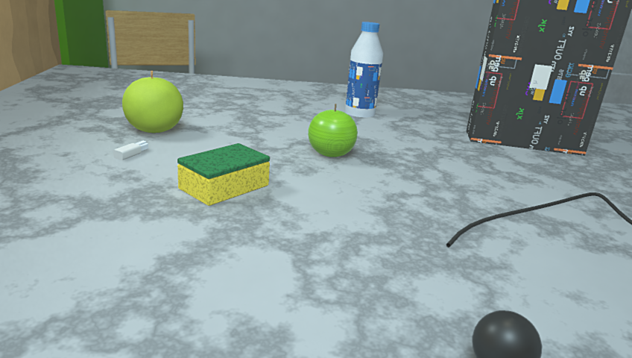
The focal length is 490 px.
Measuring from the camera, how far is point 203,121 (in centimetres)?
77.3

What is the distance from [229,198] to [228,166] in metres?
0.035

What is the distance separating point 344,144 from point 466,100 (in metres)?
0.518

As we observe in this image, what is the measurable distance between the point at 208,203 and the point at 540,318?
32.4 centimetres

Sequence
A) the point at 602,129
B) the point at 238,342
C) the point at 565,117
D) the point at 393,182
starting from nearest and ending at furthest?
the point at 238,342, the point at 393,182, the point at 565,117, the point at 602,129

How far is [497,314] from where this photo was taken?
0.322m

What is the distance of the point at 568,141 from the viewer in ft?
2.527

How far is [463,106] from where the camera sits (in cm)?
101.0

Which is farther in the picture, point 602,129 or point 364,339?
point 602,129

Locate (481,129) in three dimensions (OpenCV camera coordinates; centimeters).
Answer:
(26.2, -7.8, 78.3)

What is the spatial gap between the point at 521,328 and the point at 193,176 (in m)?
0.344

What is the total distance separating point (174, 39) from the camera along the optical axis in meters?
2.529

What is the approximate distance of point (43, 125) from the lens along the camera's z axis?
2.288 ft

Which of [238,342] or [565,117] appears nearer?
[238,342]

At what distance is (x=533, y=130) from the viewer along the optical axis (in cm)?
77.2

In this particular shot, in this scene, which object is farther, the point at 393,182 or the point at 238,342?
the point at 393,182

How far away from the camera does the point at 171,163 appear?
0.610 meters

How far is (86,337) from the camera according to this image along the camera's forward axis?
329 mm

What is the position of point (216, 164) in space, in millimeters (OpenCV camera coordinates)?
(-105, -15, 524)

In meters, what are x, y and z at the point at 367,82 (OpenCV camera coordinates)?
(0.087, -0.165, 0.848)

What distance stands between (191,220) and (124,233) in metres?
0.063

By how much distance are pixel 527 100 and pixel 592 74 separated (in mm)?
95

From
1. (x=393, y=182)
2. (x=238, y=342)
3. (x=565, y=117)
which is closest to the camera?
(x=238, y=342)
